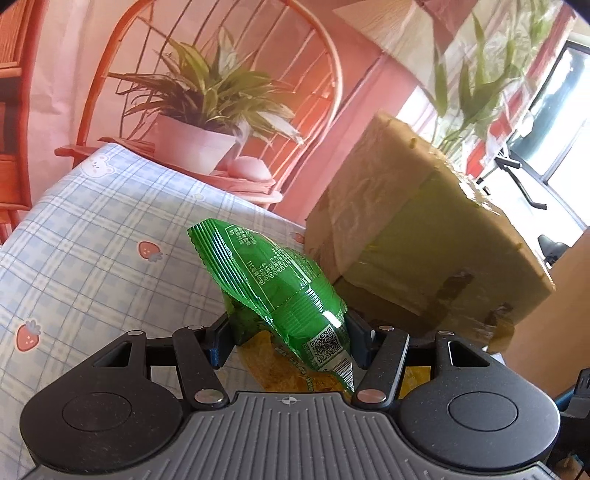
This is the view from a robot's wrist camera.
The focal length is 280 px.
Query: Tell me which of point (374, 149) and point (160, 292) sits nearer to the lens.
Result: point (160, 292)
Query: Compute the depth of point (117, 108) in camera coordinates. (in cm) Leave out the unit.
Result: 32.5
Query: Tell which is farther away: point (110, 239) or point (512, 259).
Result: point (110, 239)
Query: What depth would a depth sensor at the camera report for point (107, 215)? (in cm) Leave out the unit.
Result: 26.1
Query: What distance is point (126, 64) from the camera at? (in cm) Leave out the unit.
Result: 27.9
